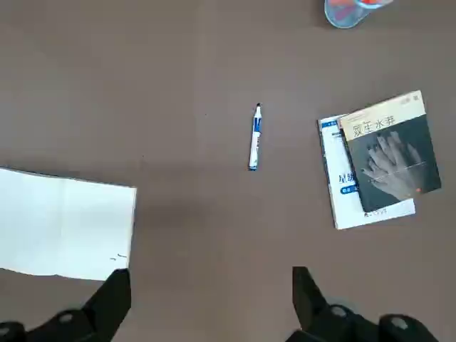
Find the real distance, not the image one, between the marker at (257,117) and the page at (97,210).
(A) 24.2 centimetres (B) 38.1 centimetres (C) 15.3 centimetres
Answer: (B)
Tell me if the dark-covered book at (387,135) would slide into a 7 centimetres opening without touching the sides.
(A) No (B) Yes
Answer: (A)
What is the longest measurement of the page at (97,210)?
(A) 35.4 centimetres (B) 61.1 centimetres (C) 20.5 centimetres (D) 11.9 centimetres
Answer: (C)
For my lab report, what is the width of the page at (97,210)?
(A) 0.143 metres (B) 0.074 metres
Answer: (A)
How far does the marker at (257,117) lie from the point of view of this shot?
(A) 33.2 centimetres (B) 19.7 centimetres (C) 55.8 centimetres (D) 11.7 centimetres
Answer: (C)
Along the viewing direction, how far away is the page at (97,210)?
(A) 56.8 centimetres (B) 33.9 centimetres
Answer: (A)
